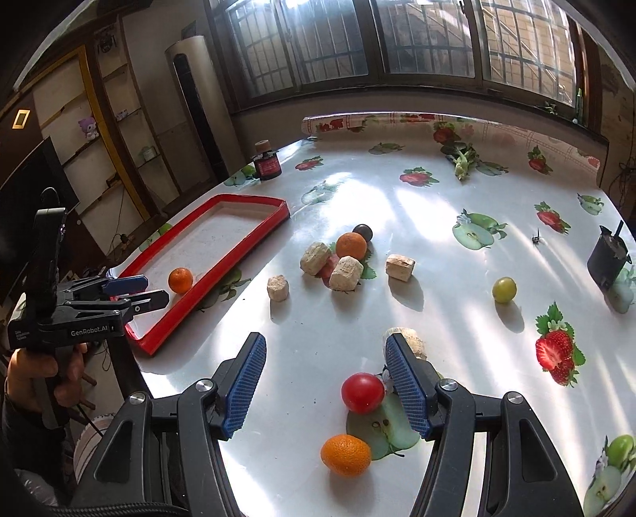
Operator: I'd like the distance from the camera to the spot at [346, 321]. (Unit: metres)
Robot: 0.236 metres.
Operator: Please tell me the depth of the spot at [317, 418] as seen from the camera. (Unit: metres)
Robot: 0.174 metres.
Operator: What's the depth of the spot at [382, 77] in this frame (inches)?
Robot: 43.7 inches.
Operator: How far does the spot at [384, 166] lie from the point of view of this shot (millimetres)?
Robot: 467 millimetres.
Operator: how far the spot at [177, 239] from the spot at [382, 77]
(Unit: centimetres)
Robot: 148.2 centimetres.
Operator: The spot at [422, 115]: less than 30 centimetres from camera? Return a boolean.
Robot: False
